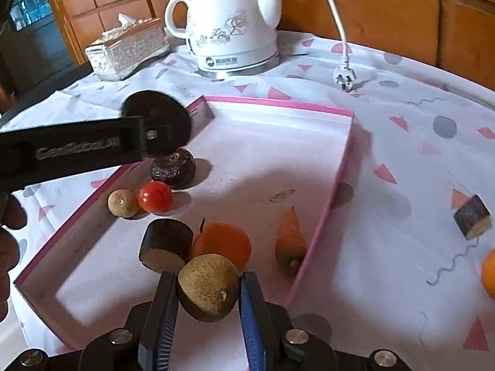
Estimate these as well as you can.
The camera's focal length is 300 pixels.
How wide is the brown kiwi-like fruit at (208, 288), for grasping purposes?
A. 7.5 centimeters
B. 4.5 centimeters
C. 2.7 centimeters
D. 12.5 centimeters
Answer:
C.
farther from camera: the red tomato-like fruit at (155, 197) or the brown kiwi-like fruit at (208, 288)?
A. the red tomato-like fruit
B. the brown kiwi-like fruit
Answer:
A.
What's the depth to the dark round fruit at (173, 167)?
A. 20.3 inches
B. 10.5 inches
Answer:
B.
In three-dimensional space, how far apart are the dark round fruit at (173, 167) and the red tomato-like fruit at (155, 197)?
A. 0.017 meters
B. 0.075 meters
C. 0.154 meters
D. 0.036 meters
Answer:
D.
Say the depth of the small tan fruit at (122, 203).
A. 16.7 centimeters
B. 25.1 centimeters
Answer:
B.
